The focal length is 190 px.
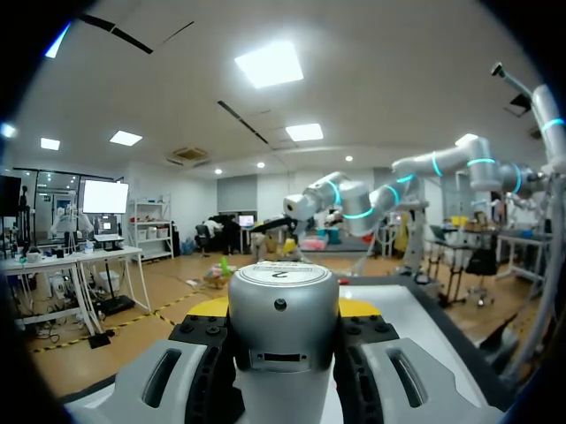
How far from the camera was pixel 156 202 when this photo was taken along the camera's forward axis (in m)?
3.90

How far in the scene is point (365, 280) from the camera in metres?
0.74

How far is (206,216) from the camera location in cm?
550.2

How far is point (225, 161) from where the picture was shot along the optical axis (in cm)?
447.4

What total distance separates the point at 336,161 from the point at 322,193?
14.417 feet

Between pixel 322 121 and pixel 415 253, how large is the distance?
244.8 cm

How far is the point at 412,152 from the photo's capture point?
3.59 metres

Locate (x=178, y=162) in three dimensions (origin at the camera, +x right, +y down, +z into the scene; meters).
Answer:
(-2.844, -1.469, 4.146)

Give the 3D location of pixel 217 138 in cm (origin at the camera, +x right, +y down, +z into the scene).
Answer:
(-135.6, -155.2, 321.6)

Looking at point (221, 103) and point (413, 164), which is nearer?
point (413, 164)

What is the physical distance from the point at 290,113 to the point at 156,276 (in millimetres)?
3616

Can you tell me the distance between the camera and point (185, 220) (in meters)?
4.83

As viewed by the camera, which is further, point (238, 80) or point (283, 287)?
point (238, 80)

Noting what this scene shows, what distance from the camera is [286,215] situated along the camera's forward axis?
1.955 ft

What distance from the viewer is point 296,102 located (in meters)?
2.26

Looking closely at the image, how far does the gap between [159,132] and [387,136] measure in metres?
4.31

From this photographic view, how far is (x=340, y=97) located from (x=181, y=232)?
16.321ft

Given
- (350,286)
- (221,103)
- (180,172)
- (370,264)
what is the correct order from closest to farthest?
1. (350,286)
2. (221,103)
3. (370,264)
4. (180,172)

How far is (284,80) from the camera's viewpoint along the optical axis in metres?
1.70

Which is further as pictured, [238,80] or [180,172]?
[180,172]

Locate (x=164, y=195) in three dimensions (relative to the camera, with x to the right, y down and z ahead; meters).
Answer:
(-3.310, -0.609, 4.237)

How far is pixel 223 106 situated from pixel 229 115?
0.31 m

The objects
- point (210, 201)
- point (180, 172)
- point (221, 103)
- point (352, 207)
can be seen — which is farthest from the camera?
point (210, 201)
